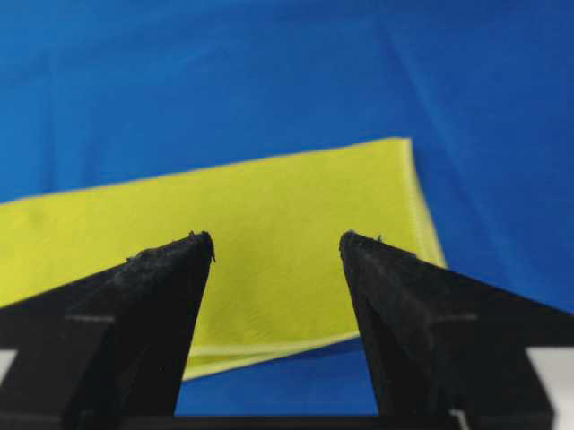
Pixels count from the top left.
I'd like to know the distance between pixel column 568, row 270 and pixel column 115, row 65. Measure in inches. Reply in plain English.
Somewhere around 15.2 in.
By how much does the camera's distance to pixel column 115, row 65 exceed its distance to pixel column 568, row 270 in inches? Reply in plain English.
Roughly 5.7 in farther from the camera.
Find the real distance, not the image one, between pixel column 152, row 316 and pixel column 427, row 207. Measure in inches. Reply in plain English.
approx 12.3 in
